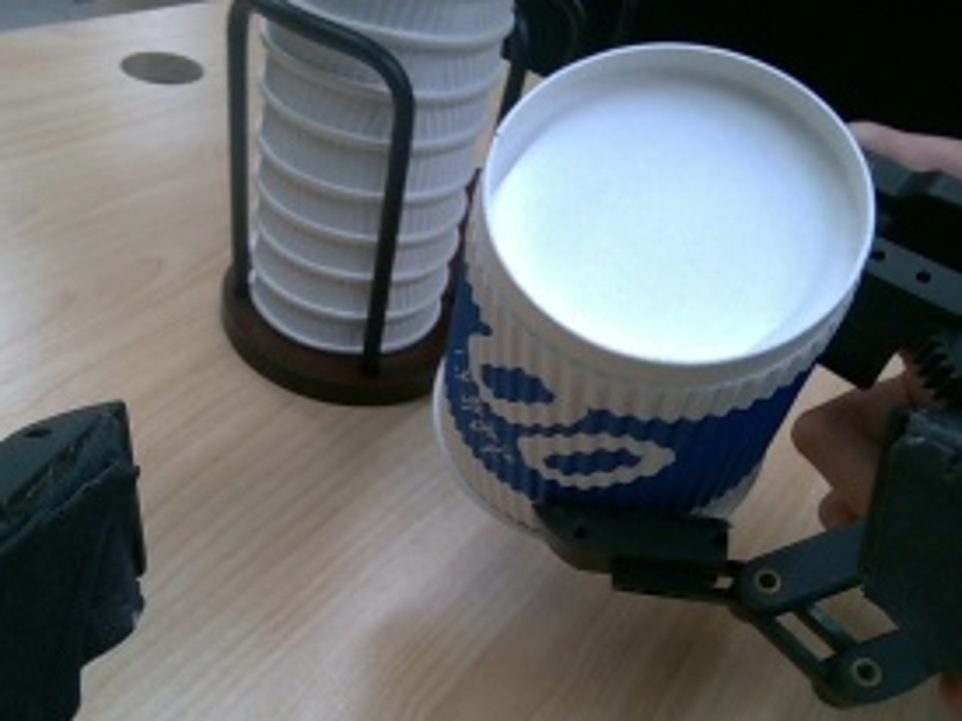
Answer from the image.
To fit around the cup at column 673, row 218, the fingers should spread 0.059 m.
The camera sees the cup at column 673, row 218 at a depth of 0.120 m.
